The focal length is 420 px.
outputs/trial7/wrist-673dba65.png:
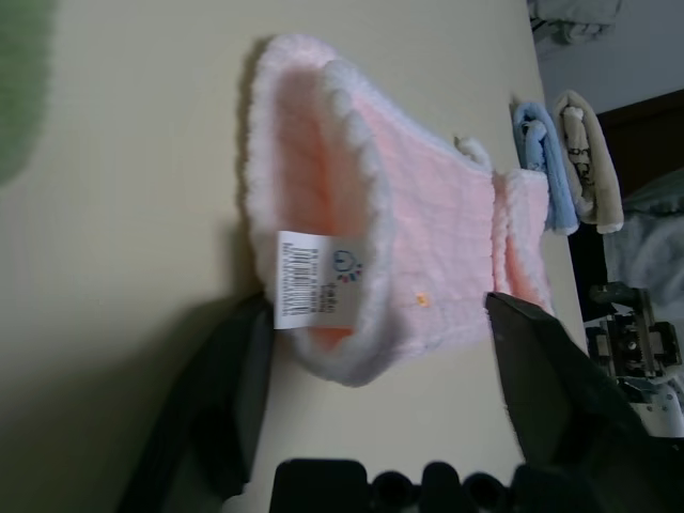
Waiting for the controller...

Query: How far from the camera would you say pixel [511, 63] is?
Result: 57 cm
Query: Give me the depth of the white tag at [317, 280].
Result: 12 cm
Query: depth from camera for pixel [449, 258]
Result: 23 cm
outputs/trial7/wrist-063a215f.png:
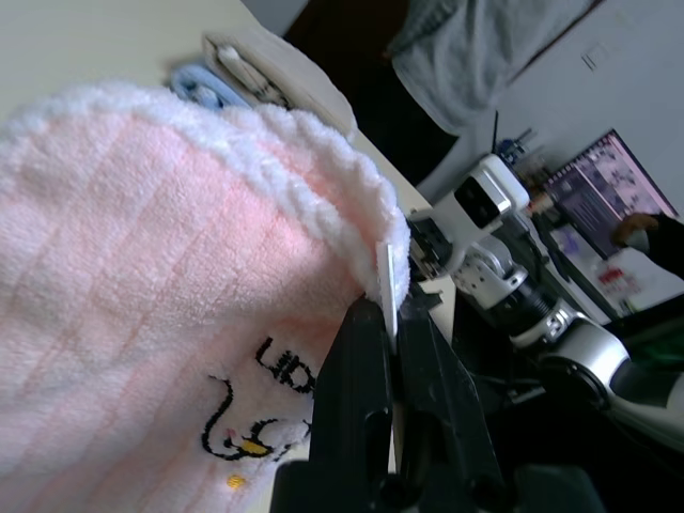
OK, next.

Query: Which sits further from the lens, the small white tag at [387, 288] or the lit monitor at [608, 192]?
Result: the lit monitor
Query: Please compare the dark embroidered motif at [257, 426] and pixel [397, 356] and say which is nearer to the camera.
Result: pixel [397, 356]
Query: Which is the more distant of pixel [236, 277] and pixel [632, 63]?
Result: pixel [632, 63]
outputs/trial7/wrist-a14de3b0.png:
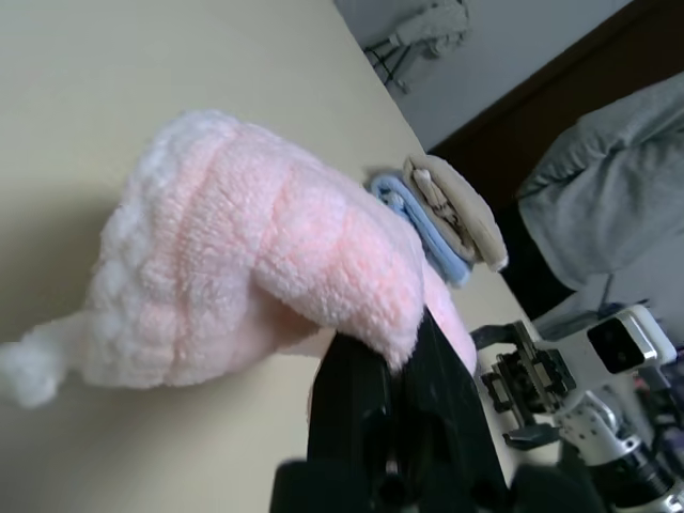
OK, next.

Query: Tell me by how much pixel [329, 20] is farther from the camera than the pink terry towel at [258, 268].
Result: 72 cm
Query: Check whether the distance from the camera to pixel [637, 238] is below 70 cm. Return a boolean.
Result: false
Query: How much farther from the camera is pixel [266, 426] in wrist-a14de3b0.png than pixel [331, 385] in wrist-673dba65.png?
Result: 8 cm
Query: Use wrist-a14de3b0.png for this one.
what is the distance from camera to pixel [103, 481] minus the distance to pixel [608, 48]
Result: -140 cm
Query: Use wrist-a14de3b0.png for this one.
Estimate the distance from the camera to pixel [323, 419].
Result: 8 cm
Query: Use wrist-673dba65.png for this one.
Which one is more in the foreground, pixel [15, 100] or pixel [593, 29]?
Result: pixel [15, 100]
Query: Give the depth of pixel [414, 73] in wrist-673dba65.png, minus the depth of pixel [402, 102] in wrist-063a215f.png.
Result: -89 cm
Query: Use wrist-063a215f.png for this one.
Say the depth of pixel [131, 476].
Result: 13 cm
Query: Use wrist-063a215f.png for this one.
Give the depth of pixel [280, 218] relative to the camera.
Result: 12 cm
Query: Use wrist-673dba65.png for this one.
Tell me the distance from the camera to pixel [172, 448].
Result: 7 cm
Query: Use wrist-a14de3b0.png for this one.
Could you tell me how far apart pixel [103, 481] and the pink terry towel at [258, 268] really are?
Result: 15 cm
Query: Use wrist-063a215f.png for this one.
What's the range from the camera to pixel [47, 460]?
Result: 11 cm
